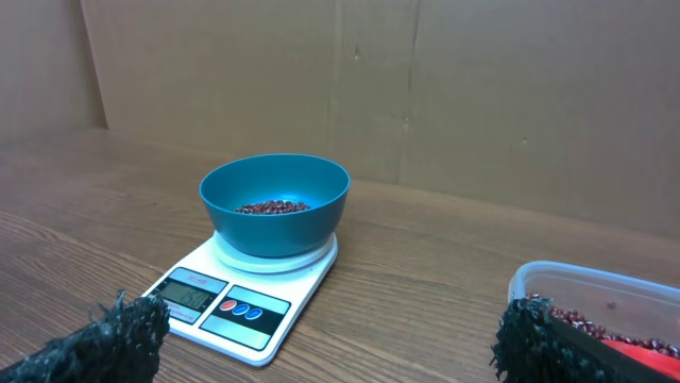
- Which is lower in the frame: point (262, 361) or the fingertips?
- point (262, 361)
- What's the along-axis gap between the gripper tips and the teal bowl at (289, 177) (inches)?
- 14.4 inches
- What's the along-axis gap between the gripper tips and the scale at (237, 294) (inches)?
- 7.7 inches
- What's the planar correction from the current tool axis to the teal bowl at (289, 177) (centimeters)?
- 6.8 centimeters left; 10.9 centimeters down
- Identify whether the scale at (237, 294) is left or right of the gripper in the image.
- left
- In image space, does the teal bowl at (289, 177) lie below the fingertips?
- no
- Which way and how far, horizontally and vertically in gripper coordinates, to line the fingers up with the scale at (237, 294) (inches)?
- 4.0 inches left; 6.5 inches down
